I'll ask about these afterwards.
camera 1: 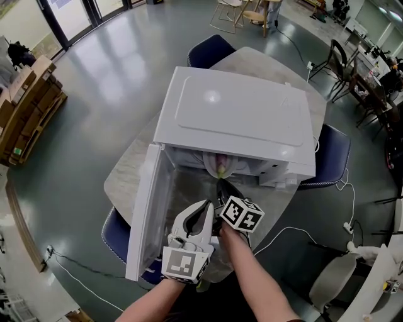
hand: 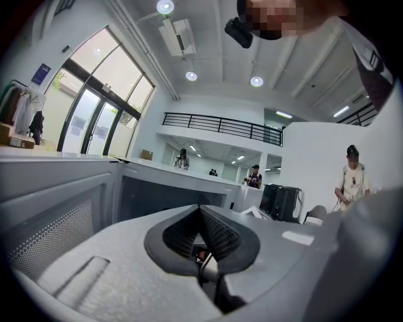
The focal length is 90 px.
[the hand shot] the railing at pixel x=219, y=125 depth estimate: 4.04 meters
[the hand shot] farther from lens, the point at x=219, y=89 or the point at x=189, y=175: the point at x=219, y=89
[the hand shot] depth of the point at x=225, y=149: 4.38 meters
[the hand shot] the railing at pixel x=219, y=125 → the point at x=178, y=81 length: 3.59 meters
